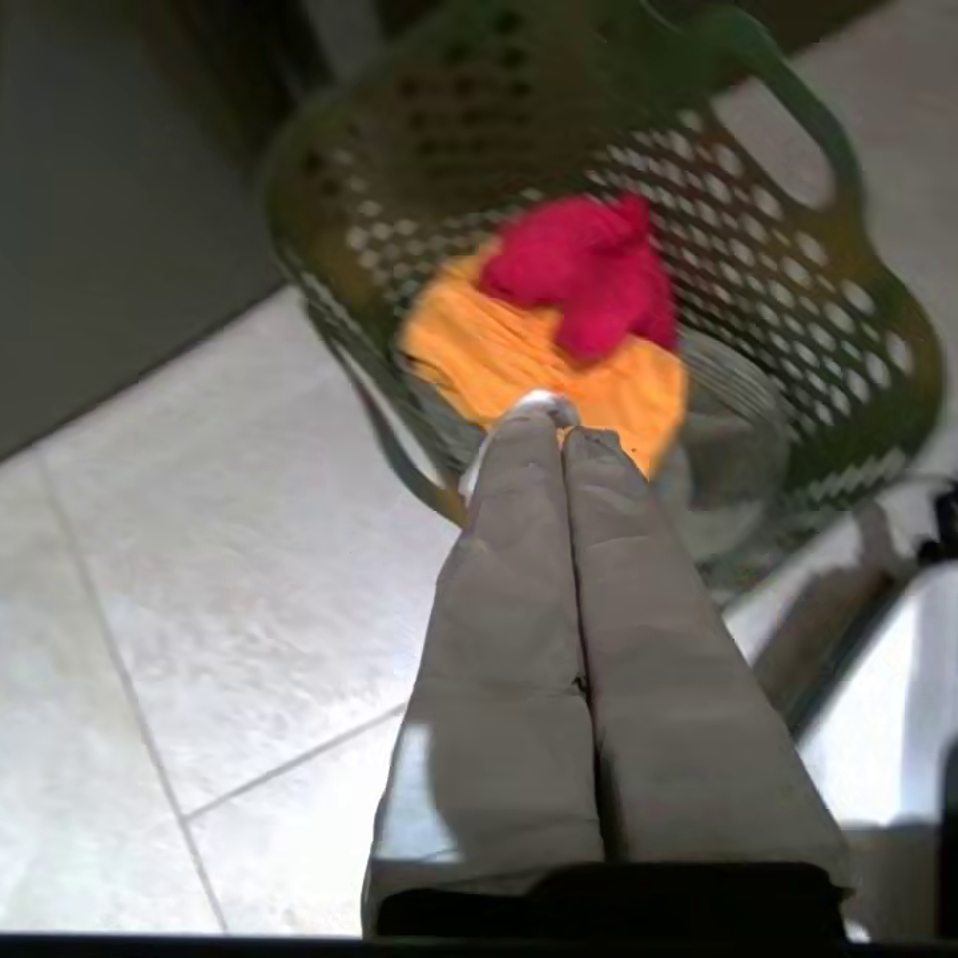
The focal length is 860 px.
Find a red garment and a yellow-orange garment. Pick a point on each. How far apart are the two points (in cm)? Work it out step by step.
Red garment: pixel (576, 261), depth ≈ 61.8 cm
Yellow-orange garment: pixel (482, 350), depth ≈ 67.0 cm
Gap in the image plane ≈ 8.8 cm
Depth gap = 67.0 − 61.8 = 5.2 cm
Straight-line distance = √(gap in the image plane² + depth gap²) = √(8.8² + 5.2²) = 10.2 cm
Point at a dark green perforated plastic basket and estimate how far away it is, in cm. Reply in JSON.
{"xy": [535, 101], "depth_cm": 61.6}
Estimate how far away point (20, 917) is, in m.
0.738
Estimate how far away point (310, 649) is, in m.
0.752
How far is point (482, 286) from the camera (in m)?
0.669
